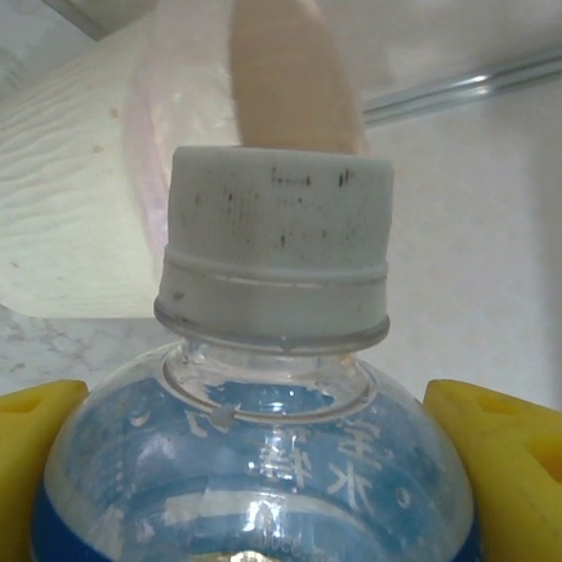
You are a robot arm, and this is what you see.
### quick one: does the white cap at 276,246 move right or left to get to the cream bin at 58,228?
left

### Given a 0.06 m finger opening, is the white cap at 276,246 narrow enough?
yes

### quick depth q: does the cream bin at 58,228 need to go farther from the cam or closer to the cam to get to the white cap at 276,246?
closer

